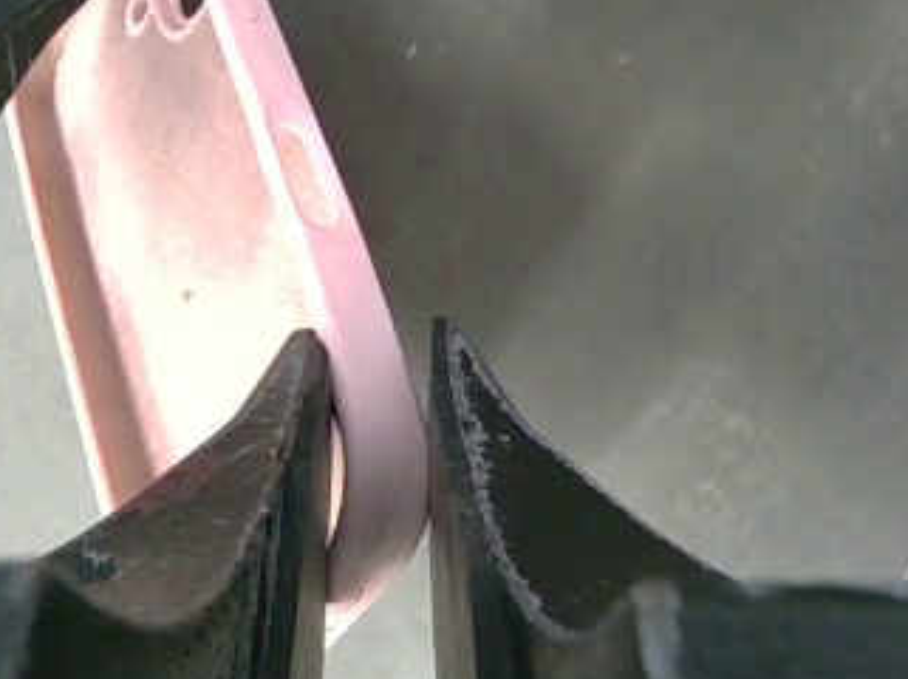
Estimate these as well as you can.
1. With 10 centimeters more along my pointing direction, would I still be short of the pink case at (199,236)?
no
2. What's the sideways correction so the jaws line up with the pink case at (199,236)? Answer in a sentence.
The left/right gap between the gripper fingers and the pink case at (199,236) measures 3.7 centimeters to the left.
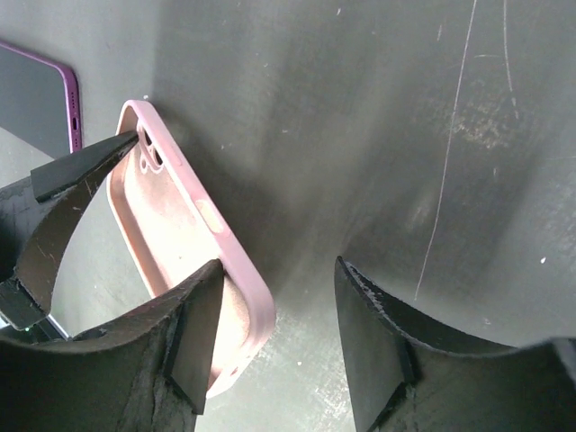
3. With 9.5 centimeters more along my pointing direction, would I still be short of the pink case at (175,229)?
no
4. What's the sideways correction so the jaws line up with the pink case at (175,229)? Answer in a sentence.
The left/right gap between the gripper fingers and the pink case at (175,229) measures 6.1 centimeters to the left.
